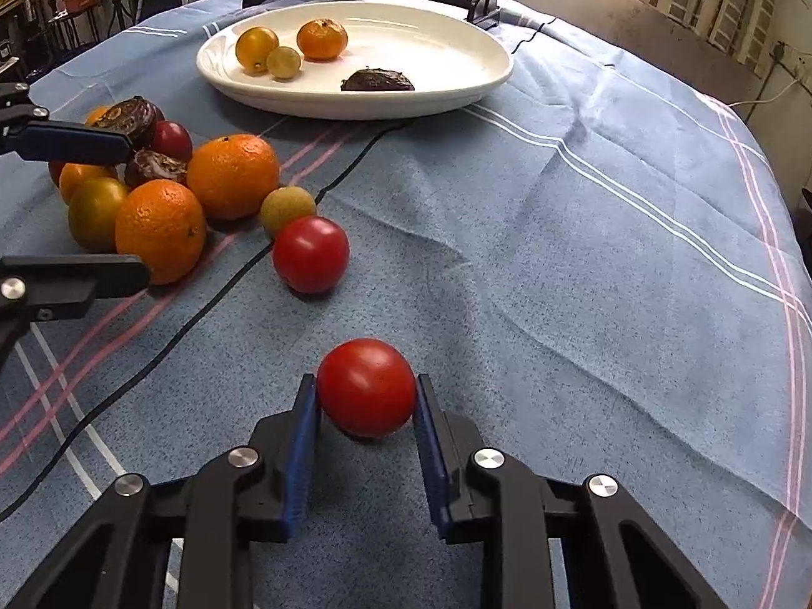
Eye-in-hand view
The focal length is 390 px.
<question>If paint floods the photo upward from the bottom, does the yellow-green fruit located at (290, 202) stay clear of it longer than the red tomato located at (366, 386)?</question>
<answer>yes</answer>
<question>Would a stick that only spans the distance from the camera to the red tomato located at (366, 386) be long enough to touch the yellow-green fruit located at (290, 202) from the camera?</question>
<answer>no</answer>
